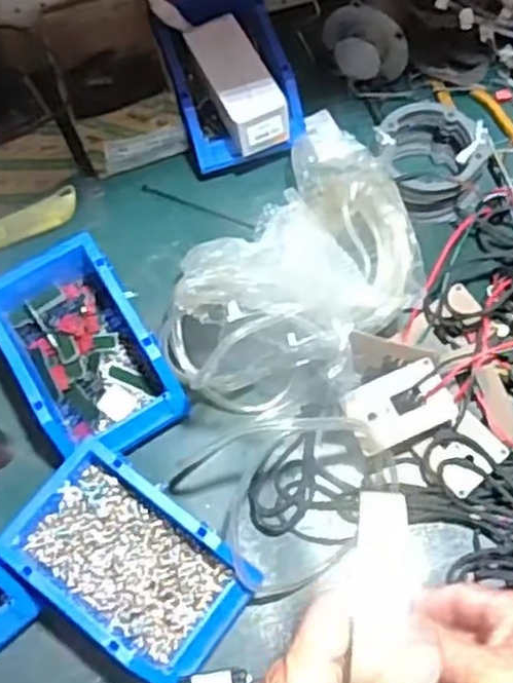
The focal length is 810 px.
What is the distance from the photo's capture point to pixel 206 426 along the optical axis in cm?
75.2

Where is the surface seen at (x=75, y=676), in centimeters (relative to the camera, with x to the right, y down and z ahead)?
(-14.9, 27.7, 69.6)

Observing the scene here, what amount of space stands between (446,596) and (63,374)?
409mm

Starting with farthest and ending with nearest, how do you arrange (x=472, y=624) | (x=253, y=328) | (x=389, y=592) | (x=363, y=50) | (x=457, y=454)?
(x=363, y=50) > (x=457, y=454) > (x=253, y=328) > (x=472, y=624) > (x=389, y=592)

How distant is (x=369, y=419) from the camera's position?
0.695 metres

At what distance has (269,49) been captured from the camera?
78.6 cm

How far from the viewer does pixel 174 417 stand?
72.5 cm

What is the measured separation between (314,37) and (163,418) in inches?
17.29

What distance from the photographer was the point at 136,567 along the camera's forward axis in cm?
67.7

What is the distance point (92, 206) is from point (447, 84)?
399mm

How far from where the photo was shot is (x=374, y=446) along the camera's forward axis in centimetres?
68.3

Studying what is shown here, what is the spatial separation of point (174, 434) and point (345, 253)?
0.752 feet

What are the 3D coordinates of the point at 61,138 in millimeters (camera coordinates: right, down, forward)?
(-190, -199, 789)

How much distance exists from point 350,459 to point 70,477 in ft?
0.798

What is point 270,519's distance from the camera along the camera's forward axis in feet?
2.344

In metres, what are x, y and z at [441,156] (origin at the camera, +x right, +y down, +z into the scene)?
(0.191, -0.191, 0.818)

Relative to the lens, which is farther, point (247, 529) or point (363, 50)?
point (363, 50)

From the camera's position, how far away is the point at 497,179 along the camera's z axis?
81.7 centimetres

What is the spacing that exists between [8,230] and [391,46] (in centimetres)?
43.0

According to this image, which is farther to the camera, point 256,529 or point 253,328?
point 256,529

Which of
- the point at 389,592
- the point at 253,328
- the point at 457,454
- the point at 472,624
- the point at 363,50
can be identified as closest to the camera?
the point at 389,592

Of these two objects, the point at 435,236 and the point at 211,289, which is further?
the point at 435,236

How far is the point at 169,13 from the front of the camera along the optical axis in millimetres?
797
